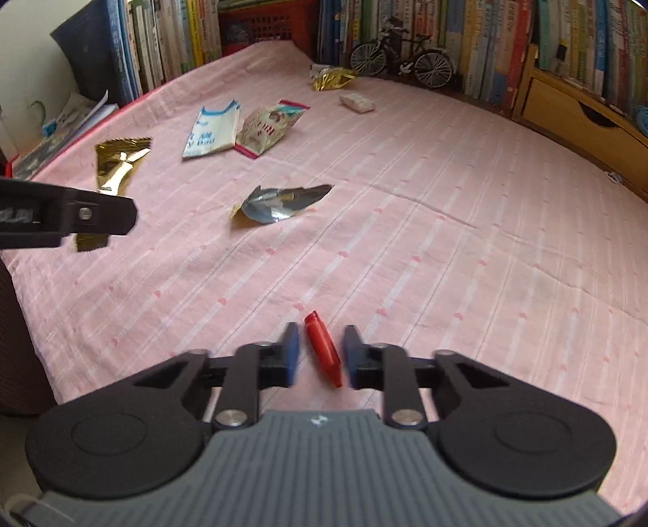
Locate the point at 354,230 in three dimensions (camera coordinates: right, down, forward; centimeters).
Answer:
(2.5, -2.0, 21.9)

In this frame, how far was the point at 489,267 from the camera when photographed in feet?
0.636

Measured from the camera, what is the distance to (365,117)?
1.086ft

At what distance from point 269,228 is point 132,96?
40.9 cm

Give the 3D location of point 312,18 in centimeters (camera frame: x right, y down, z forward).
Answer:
(-1.3, -42.7, 41.4)

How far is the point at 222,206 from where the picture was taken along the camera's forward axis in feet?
0.801

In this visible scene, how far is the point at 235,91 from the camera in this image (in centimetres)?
41.3

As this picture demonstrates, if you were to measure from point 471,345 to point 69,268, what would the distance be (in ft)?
1.100

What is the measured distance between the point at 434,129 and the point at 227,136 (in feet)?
0.779

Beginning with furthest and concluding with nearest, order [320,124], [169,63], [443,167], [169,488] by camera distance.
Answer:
1. [169,63]
2. [320,124]
3. [443,167]
4. [169,488]

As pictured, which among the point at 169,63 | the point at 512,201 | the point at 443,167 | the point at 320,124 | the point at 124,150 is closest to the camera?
the point at 124,150

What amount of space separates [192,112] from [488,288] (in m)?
0.423

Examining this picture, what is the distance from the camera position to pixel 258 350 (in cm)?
9.2

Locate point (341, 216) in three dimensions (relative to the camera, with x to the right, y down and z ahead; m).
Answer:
(0.016, -0.032, 0.228)

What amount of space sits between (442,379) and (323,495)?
53 mm

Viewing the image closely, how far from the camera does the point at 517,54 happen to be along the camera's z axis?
294mm

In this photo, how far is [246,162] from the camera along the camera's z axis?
11.06 inches

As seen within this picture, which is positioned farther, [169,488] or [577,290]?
[577,290]

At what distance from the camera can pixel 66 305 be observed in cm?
18.9

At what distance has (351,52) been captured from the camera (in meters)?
0.440

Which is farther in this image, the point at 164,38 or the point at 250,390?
the point at 164,38

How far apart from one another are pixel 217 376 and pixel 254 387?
0.072ft

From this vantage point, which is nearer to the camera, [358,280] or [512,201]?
[358,280]
